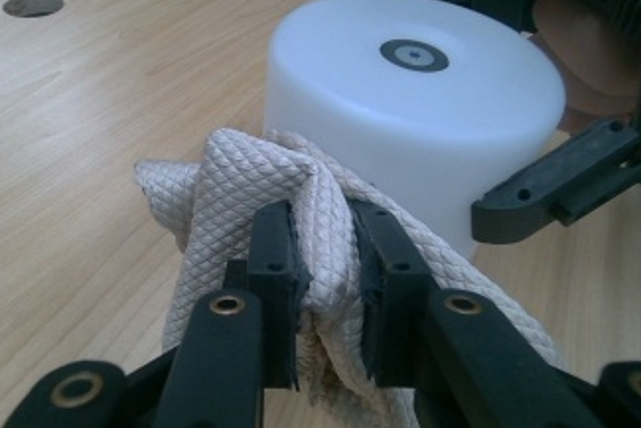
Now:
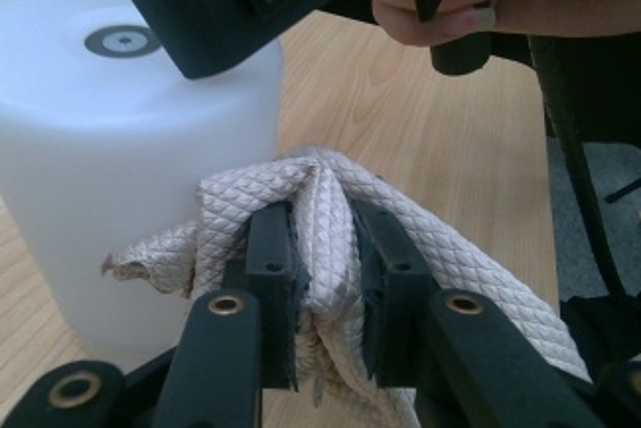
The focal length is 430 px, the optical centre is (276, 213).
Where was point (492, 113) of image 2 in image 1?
hidden
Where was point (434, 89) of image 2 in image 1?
hidden
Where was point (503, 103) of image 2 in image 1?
hidden
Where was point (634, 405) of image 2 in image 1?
on the gripper
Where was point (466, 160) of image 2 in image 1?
hidden
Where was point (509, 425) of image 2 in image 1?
on the gripper
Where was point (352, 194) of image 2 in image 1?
on the gripper
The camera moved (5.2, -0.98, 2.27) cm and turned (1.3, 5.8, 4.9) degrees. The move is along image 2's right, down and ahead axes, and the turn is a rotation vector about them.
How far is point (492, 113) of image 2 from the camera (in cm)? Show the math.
Same point in image 1: hidden, so can't triangulate
Depth ≈ 33.3 cm
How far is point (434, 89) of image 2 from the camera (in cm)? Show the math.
Same point in image 1: hidden, so can't triangulate
Depth ≈ 34.9 cm
